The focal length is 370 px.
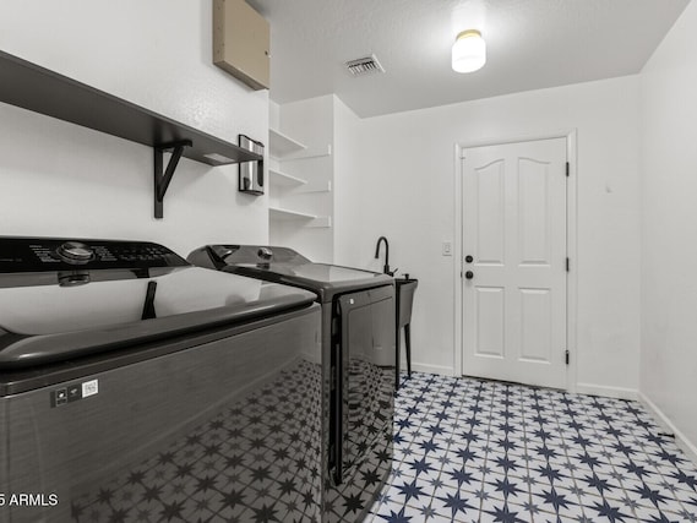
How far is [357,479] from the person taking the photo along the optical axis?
1434 mm

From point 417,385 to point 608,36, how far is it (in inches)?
108

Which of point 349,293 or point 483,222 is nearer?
point 349,293

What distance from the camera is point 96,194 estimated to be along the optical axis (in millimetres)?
1294

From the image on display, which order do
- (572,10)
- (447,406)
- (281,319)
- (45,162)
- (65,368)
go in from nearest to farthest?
(65,368), (281,319), (45,162), (572,10), (447,406)

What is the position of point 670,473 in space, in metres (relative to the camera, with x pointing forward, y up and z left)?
(1.77, -1.04, -1.59)

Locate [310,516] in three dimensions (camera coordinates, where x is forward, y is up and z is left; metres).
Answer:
(1.06, -0.72, 0.11)

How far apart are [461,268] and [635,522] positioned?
2041mm

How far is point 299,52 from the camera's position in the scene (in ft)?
7.95

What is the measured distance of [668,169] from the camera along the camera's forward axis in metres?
2.20

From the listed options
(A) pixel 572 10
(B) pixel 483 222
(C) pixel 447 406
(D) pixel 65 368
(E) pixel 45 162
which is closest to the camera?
(D) pixel 65 368

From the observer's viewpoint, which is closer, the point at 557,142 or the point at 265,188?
the point at 265,188

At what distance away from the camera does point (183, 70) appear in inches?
62.9

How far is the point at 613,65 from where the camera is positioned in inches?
101

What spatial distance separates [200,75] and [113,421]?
156 cm

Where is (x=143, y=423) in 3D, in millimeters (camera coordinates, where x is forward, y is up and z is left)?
(615, -261, 329)

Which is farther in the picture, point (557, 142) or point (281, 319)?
point (557, 142)

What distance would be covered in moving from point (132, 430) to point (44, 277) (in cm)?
56

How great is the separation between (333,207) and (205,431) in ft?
8.04

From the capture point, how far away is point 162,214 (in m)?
1.51

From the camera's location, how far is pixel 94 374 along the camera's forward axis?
555 mm

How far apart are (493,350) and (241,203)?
7.82 ft

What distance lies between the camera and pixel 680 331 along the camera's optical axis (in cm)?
204
